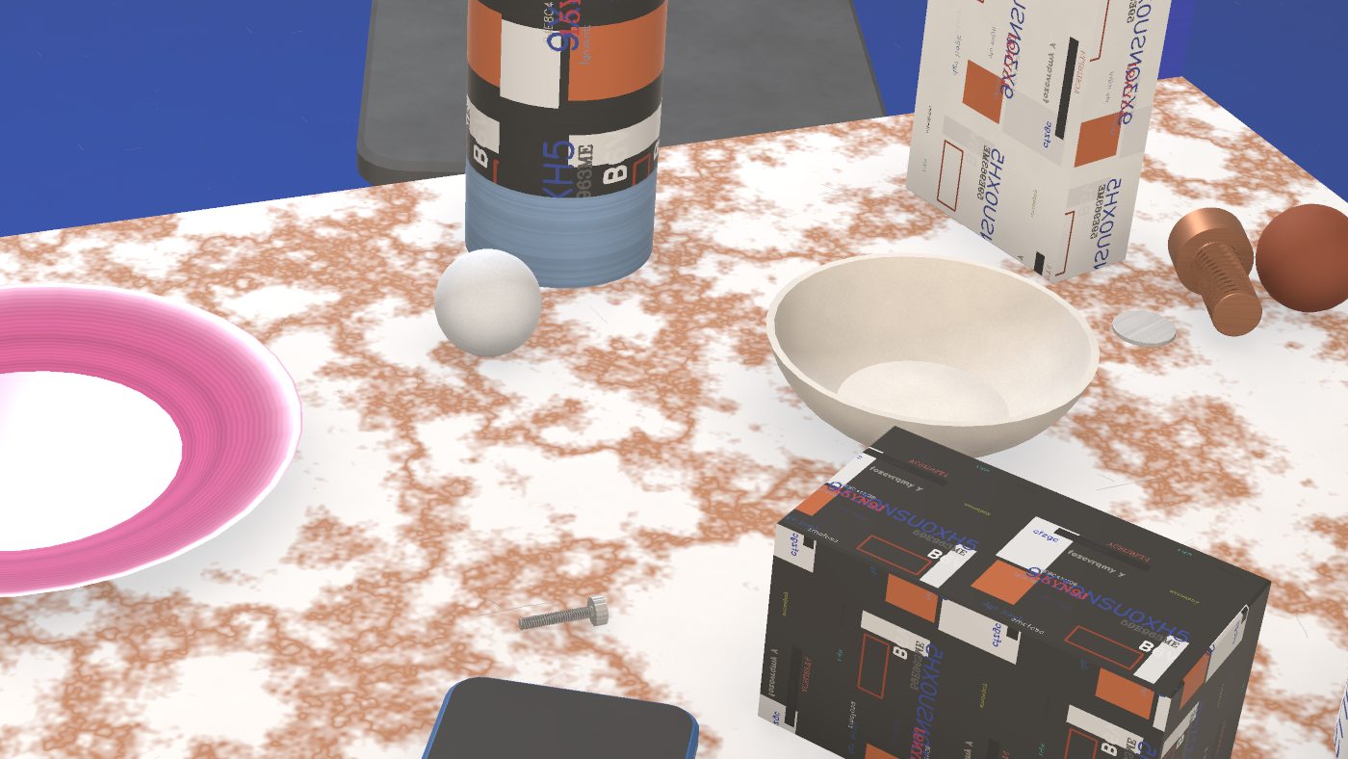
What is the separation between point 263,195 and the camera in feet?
9.282

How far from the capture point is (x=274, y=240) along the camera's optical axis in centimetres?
97.7

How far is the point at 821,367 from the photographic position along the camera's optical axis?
0.901 m

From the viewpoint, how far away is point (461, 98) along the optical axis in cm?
202.7

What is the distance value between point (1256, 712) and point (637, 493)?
21.9cm

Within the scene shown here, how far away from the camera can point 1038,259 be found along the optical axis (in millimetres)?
986

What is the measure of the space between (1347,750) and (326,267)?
438 millimetres

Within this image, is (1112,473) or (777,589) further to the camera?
(1112,473)

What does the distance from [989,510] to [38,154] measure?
2343 millimetres

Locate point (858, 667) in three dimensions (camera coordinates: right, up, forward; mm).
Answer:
(54, -84, 711)

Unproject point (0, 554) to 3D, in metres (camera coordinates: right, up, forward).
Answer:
(-0.216, -0.056, 0.783)

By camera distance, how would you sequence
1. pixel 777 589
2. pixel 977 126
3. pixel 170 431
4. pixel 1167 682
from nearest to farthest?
pixel 1167 682
pixel 777 589
pixel 170 431
pixel 977 126

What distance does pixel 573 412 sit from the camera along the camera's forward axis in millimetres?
883

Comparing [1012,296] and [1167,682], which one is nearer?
[1167,682]

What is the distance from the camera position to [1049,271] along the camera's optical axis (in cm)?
98.3

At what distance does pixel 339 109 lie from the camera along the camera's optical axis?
9.935 feet

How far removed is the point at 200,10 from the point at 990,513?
2.693m
